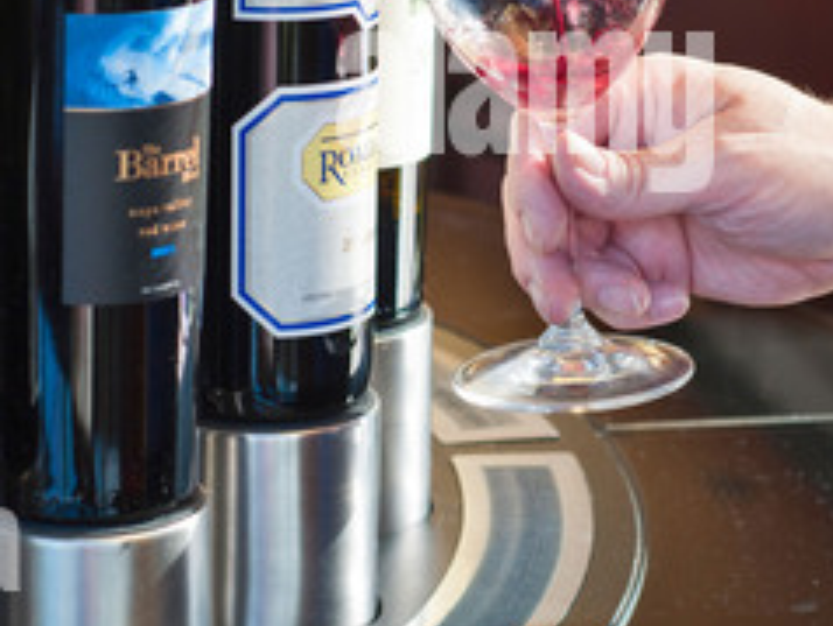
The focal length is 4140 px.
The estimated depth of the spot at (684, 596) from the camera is 4.6 feet.
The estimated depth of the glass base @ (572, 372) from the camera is 4.8 feet.
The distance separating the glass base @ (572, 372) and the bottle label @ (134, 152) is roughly 0.9 feet.
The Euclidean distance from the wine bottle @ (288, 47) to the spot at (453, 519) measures 0.7 feet.
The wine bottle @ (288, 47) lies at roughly 4.3 feet from the camera.
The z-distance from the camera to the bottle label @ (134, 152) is 4.0 feet.
